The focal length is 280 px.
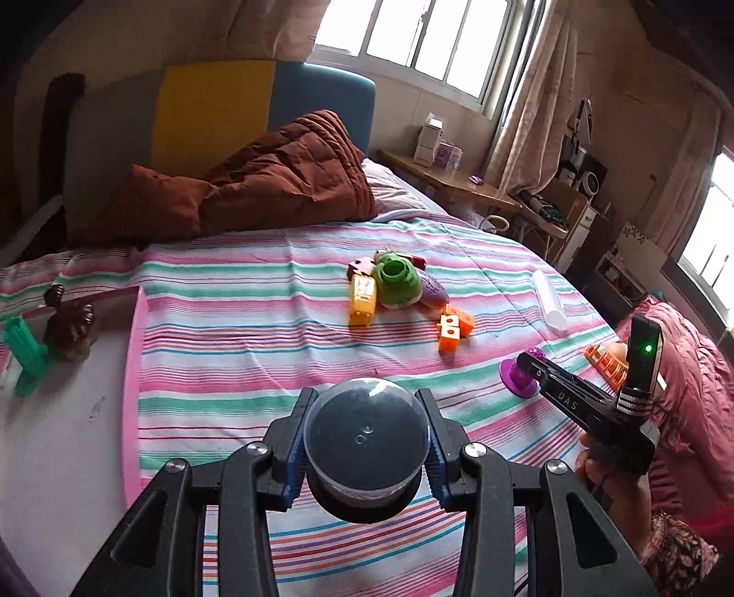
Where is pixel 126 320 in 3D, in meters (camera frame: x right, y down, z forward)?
(-0.229, 0.000, 0.200)

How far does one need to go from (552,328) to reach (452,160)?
3.929 ft

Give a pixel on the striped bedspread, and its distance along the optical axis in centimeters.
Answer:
[239, 349], 22.8 centimeters

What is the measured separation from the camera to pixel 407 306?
33.7cm

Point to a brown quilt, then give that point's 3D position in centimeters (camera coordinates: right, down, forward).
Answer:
(275, 179), at (-13.4, -21.4, 37.4)

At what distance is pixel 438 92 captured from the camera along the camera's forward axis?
3.573 ft

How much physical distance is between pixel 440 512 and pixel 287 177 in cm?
47.1

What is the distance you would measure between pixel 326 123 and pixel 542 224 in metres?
1.464

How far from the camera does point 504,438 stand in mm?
220

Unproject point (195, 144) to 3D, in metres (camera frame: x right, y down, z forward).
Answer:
(-0.513, -0.536, 0.616)

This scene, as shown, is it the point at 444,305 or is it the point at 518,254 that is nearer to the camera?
the point at 444,305

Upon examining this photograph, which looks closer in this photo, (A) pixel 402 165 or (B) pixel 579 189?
(A) pixel 402 165

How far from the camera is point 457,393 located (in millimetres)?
250

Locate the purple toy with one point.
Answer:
[519, 379]

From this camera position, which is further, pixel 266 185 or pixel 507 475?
pixel 266 185

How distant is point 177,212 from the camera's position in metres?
0.294

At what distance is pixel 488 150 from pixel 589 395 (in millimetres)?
1756

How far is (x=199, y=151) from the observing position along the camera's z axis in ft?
2.083

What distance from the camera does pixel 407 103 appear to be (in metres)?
1.063

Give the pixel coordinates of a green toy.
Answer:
[23, 354]

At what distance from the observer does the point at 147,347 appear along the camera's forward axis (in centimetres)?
19.3
